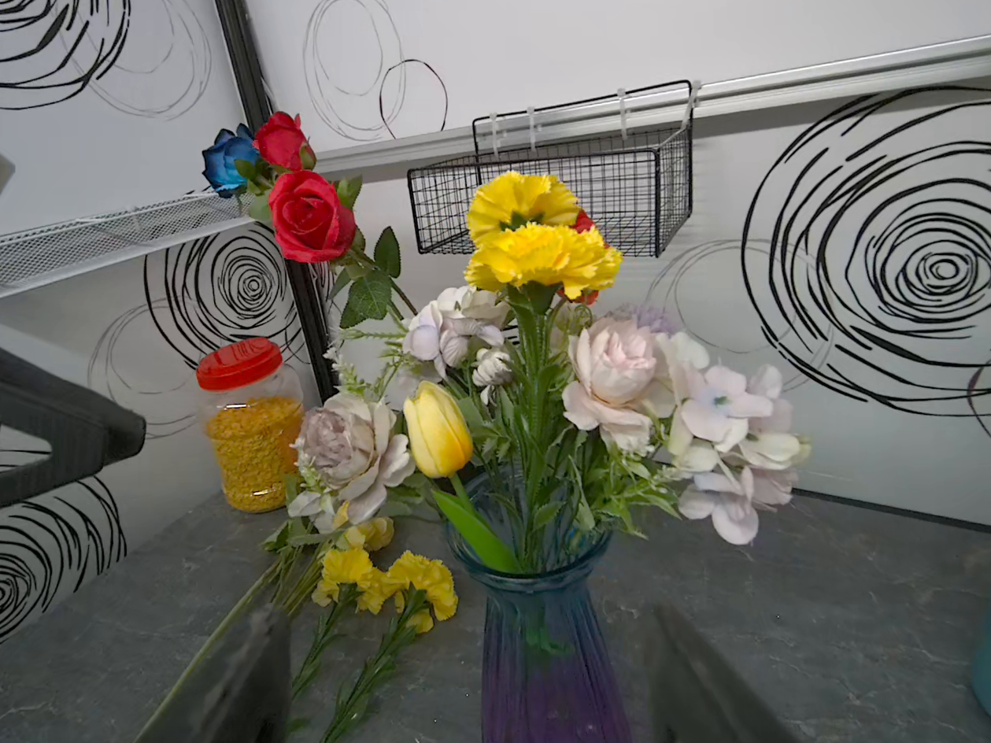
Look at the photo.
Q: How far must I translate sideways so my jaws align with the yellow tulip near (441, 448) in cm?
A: 1.4 centimeters left
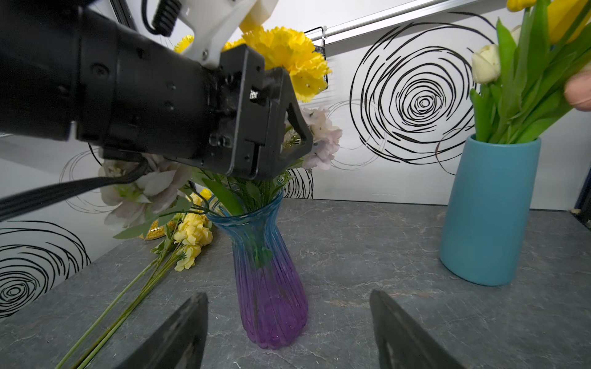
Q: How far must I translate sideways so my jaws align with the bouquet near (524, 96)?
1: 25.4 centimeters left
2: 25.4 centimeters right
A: 2
